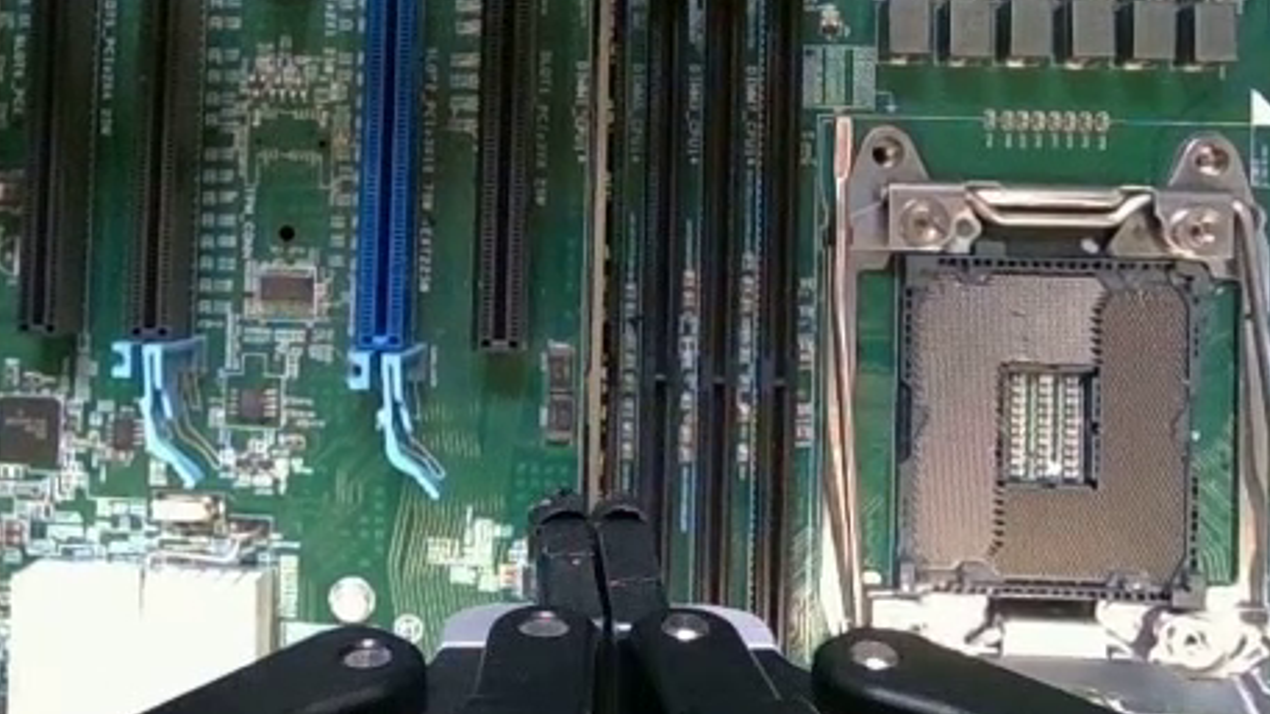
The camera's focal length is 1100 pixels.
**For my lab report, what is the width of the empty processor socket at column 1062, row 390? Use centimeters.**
4.9 cm

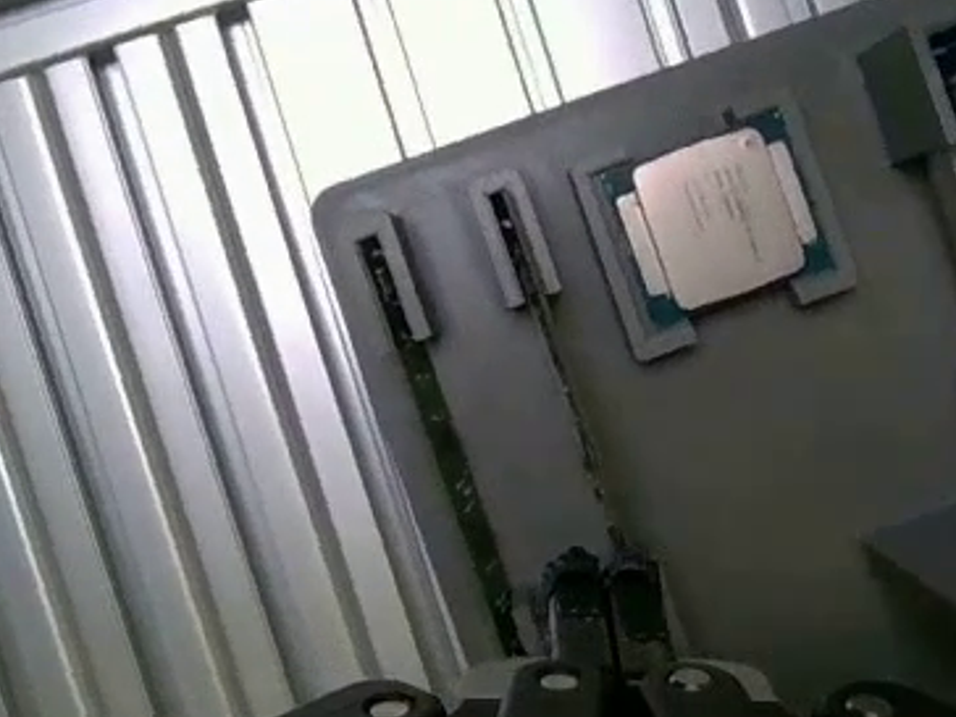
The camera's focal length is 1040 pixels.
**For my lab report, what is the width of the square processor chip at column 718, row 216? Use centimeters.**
4.4 cm

